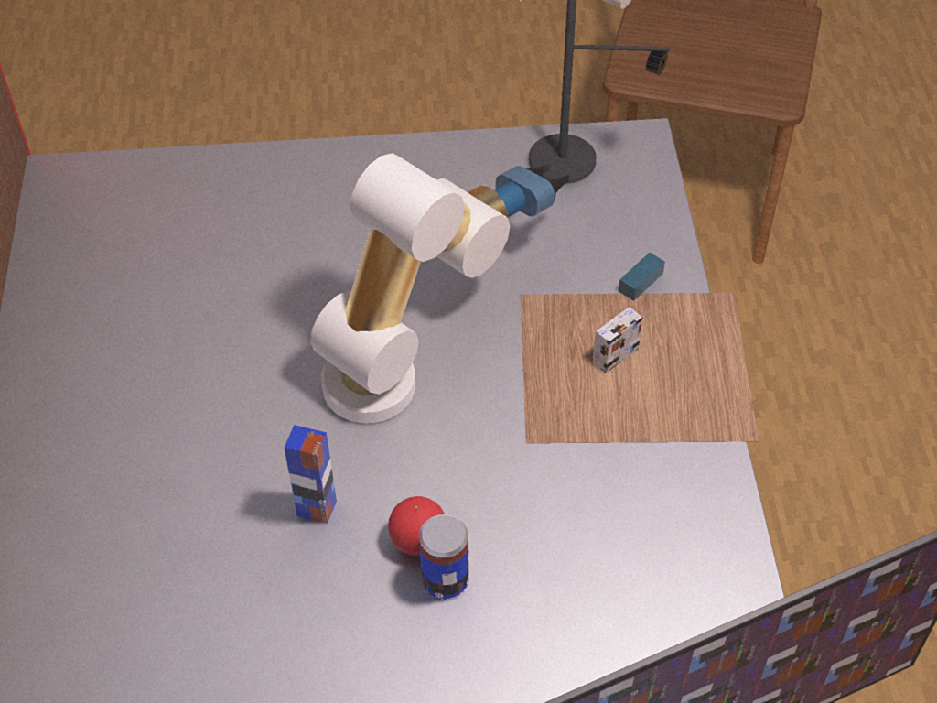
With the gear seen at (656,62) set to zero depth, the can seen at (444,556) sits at -0.35 m.
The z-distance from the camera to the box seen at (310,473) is 1.95 m.
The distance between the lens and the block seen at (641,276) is 2.29 m.
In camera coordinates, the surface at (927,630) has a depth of 1.70 m.
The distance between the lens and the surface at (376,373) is 2.06 m.
